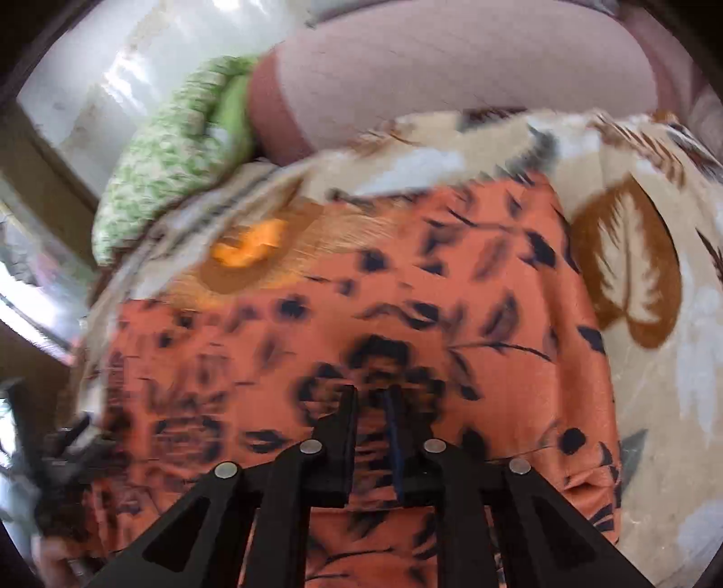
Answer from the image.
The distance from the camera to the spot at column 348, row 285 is 169 mm.
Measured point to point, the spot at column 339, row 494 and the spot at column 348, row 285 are 125 mm apart.
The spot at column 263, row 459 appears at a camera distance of 132 mm.
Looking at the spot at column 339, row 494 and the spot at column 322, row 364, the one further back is the spot at column 322, row 364.
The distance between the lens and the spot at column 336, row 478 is 69 mm.
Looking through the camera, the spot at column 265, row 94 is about 306 mm away.
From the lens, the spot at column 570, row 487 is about 74 mm away.
